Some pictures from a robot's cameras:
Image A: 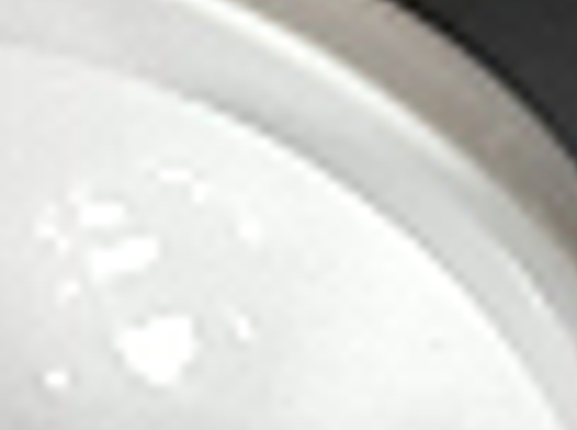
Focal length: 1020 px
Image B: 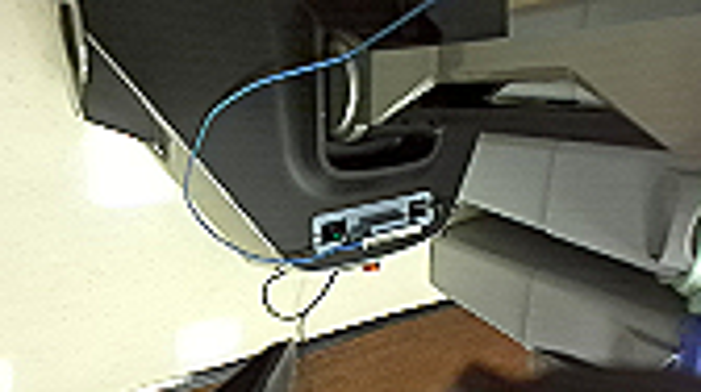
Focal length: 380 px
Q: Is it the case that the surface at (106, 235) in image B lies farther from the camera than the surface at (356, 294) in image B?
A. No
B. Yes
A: A.
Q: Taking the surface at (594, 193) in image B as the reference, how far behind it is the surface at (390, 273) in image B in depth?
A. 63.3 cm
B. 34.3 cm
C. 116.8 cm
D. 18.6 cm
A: B.
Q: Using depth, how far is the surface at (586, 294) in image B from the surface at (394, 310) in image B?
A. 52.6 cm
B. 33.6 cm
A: A.
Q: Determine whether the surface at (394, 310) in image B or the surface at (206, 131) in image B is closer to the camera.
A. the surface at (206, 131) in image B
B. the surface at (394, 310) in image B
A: A.
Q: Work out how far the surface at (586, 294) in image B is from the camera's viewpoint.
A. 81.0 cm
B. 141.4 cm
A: A.
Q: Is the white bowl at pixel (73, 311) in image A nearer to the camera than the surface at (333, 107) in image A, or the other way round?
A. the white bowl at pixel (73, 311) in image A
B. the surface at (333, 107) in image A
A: B.
